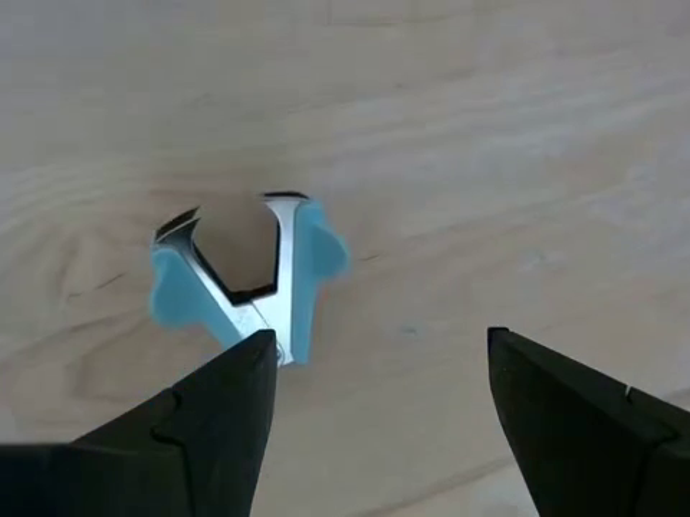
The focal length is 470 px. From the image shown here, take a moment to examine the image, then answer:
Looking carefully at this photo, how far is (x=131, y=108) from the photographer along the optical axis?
0.128 metres

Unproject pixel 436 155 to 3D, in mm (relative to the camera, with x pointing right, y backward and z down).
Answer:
(30, -153, -33)

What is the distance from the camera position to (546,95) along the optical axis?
16.0 cm

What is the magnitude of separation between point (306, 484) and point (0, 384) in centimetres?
10.0

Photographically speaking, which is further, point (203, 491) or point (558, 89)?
point (558, 89)

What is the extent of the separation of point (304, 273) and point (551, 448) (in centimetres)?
7.2

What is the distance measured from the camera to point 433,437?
0.169m

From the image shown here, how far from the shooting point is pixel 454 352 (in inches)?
6.54

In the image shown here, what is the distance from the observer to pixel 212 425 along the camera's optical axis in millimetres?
66

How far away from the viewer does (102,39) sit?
0.404ft

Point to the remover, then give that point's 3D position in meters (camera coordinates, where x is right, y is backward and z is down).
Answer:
(285, 273), at (-0.016, -0.125, 0.004)

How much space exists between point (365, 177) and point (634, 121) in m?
0.105

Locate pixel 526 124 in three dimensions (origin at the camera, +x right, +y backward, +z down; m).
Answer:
(0.062, -0.159, -0.046)

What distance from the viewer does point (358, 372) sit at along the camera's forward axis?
15.8 cm

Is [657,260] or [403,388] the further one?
[657,260]

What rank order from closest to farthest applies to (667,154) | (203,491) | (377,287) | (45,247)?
(203,491), (45,247), (377,287), (667,154)

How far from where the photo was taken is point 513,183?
0.161 m

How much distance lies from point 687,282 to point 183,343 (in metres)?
0.195
